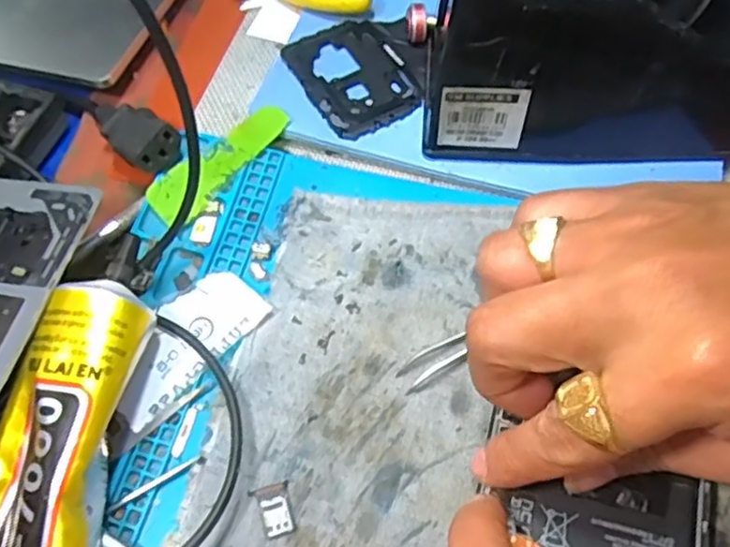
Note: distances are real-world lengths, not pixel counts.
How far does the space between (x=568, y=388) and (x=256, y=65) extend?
0.755 feet

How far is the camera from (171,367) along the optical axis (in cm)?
25.6

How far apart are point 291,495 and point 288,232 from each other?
0.106 m

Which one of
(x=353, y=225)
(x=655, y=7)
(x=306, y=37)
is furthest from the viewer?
(x=306, y=37)

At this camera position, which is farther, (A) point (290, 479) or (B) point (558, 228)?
(A) point (290, 479)

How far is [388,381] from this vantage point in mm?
253

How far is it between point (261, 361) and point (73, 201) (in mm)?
97

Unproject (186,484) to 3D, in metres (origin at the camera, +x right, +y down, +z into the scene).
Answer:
(-0.065, 0.076, 0.240)

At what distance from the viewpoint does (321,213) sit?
283 mm

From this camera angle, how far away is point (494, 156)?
287mm

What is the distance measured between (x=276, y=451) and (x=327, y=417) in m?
0.022

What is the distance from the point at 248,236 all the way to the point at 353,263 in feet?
0.154

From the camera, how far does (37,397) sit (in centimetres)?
22.2

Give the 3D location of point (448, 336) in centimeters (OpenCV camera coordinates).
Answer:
(3.3, 2.5, 26.0)

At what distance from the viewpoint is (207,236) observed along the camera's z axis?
0.283m

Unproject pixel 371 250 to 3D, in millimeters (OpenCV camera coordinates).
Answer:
(3, -10, 276)

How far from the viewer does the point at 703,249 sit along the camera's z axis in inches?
7.15

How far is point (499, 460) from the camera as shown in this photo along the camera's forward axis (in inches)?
8.37

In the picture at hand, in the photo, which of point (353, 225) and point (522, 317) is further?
point (353, 225)

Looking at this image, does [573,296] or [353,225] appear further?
[353,225]

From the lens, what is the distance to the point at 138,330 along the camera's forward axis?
0.768ft

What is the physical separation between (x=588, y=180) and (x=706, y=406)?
5.66 inches

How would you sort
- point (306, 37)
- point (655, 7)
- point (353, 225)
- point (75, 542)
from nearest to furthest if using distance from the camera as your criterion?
point (75, 542)
point (655, 7)
point (353, 225)
point (306, 37)
